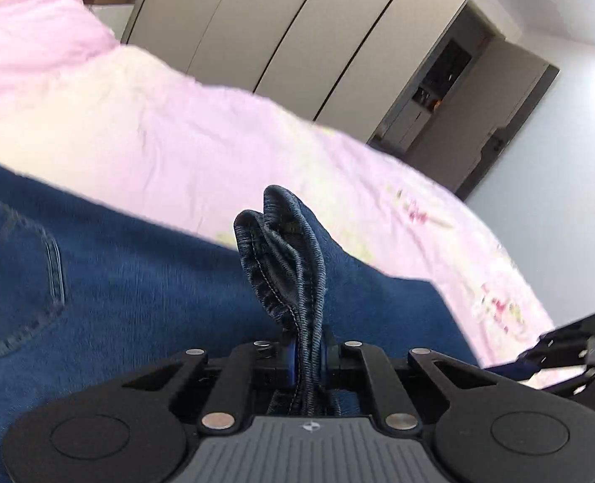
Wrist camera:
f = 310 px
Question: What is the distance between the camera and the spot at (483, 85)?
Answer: 7.6 ft.

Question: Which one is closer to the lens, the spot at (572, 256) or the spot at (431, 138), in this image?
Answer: The spot at (572, 256).

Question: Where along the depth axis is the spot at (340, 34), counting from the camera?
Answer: 5.1 ft.

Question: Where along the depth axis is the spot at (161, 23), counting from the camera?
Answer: 4.4 ft.

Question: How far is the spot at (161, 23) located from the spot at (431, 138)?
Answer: 8.5 ft.

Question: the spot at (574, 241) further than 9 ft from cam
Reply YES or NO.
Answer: NO.

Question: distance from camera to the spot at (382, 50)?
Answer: 5.4 ft.

